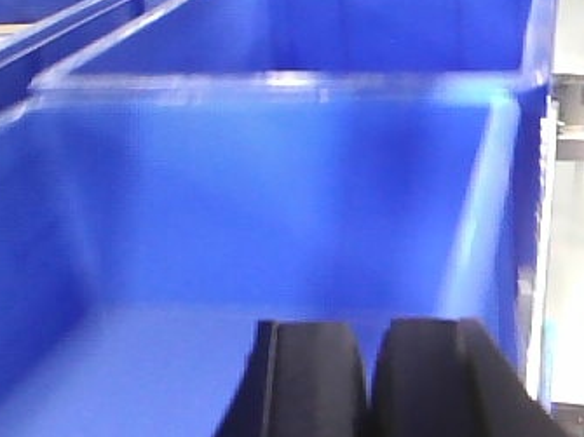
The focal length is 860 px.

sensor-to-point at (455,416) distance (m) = 0.095
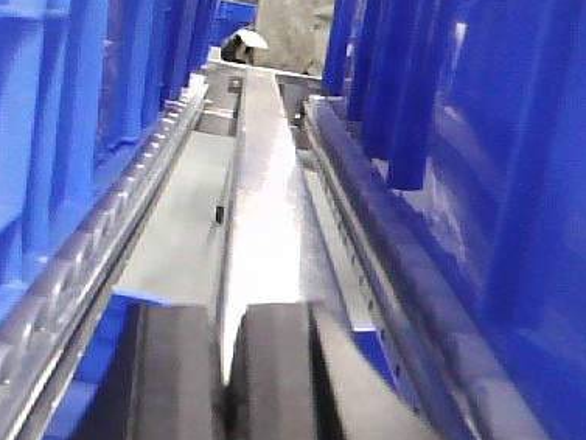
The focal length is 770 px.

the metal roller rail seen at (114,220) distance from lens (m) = 0.369
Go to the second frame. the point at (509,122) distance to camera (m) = 0.301
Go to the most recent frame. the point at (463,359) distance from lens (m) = 0.291
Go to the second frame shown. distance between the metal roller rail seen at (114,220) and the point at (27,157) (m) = 0.161
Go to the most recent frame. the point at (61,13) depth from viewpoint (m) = 0.215
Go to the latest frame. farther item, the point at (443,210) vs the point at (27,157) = point at (443,210)
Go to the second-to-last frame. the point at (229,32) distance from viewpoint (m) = 0.858
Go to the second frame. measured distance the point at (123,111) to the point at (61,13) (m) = 0.186
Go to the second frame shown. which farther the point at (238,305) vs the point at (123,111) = point at (123,111)
